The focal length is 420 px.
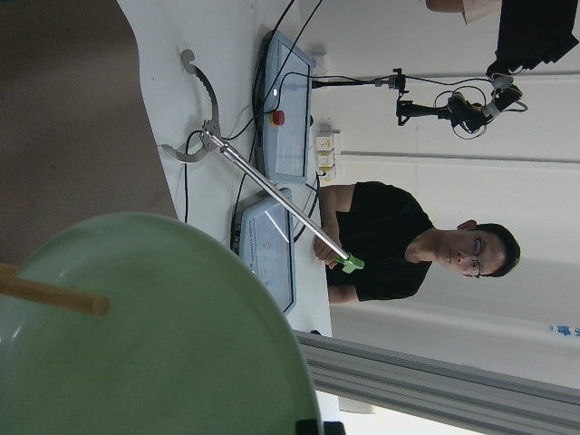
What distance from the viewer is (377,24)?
6.676ft

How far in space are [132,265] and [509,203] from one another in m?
2.370

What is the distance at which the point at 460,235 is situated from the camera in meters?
1.397

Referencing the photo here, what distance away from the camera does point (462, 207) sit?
2.346 meters

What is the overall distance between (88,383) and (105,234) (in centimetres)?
7.7

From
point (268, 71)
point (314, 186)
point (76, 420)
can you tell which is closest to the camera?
point (76, 420)

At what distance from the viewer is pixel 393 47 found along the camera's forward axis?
6.784 feet

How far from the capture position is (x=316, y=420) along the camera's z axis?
192 mm

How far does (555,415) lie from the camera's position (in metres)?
0.393

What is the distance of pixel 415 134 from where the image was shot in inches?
87.93

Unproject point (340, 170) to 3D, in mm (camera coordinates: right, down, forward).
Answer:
(301, -290, 2521)

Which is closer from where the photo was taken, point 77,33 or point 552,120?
point 77,33

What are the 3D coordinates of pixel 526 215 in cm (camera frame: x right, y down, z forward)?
(125.8, -2.1, 223.1)

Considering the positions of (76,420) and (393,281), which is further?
(393,281)

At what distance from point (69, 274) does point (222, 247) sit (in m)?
0.079

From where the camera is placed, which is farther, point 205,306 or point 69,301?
point 205,306

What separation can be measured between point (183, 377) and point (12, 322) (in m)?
0.090

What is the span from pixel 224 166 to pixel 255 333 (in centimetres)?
55.4

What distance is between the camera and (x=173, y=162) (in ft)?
2.004

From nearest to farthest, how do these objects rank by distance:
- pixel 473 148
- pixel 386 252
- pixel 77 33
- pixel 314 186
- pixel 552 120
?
pixel 77 33, pixel 314 186, pixel 386 252, pixel 552 120, pixel 473 148

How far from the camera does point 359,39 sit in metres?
2.106

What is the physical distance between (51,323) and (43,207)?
14.1 cm

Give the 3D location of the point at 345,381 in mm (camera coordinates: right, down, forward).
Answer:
(63, 182, 473)
